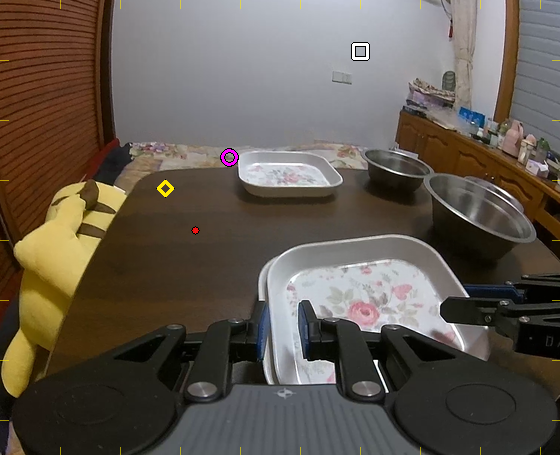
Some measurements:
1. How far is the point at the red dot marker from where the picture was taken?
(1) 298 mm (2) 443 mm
1
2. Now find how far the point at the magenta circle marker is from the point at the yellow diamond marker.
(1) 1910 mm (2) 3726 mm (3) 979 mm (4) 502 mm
3
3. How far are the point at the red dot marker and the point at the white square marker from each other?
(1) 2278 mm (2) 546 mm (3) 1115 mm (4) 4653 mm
1
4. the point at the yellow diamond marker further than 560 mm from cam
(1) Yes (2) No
2
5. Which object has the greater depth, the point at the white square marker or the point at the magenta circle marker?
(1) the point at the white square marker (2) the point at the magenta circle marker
1
